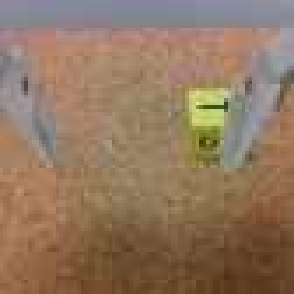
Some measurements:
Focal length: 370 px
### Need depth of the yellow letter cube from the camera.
Looks like 24.6 cm.

